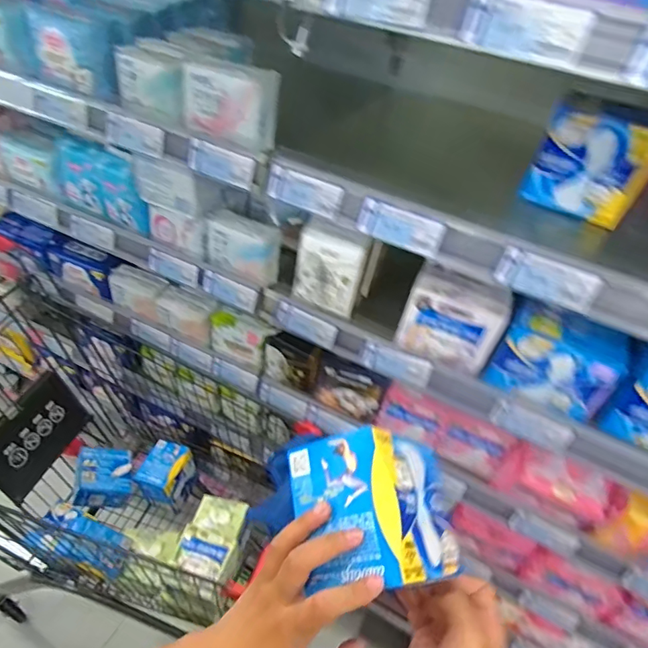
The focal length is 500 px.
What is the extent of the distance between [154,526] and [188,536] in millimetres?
238

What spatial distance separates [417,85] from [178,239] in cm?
50.5

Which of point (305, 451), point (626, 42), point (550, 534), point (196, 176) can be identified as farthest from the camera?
point (550, 534)

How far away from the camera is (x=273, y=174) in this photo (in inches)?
24.99

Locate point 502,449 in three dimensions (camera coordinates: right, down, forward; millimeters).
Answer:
(268, 194, 780)

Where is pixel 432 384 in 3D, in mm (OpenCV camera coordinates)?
(151, 89, 725)

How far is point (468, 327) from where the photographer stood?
65.7 centimetres

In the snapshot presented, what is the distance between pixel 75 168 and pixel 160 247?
0.20 m

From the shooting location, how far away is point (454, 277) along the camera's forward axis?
683 millimetres

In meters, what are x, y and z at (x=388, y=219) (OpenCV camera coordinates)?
(0.069, -0.114, 0.591)

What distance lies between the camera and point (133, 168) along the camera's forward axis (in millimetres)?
768

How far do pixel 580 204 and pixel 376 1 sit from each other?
0.32 meters

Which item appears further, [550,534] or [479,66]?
[479,66]

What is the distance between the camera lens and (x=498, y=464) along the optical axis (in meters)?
0.80

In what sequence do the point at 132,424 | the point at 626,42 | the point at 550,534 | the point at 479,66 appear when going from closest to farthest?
the point at 626,42 → the point at 550,534 → the point at 479,66 → the point at 132,424

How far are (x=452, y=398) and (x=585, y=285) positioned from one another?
243 mm

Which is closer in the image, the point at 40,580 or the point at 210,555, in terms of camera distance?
the point at 210,555

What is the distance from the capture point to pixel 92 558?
81.7 centimetres

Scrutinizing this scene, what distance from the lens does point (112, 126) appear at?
0.71m

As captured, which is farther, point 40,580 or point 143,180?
point 40,580

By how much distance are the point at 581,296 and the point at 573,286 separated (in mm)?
13

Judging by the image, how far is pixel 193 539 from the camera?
32.36 inches

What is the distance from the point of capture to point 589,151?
60.0 centimetres
